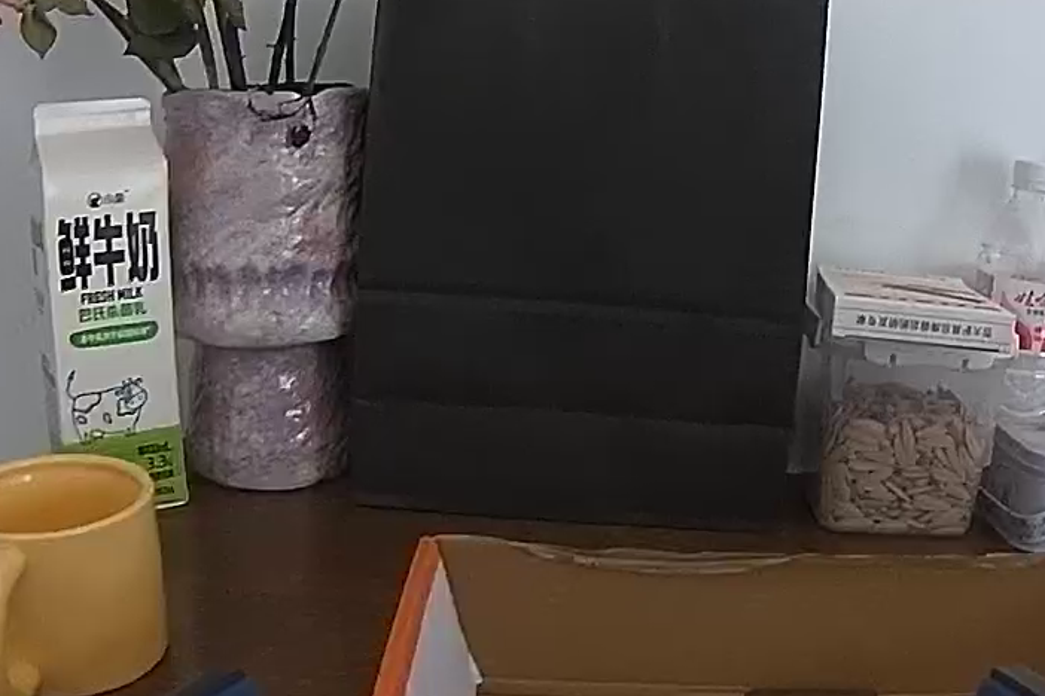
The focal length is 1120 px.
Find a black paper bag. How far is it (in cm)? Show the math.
Position in the image: (588, 232)
Edge pixels: (369, 141), (813, 175)
Size in the image = √((813 − 369)² + (175 − 141)²) = 445 px
True size ≈ 24.7 cm
Distance = focal length × true size ÷ size in the image = 1120 × 24.7 ÷ 445 = 62.2 cm
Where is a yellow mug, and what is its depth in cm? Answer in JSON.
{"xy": [66, 589], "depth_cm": 40.0}
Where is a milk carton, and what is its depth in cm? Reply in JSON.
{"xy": [104, 292], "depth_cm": 56.1}
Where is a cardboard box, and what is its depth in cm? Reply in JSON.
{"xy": [782, 649], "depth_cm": 45.6}
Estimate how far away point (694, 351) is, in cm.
62.7
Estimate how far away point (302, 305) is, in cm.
62.0
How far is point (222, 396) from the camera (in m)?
0.64
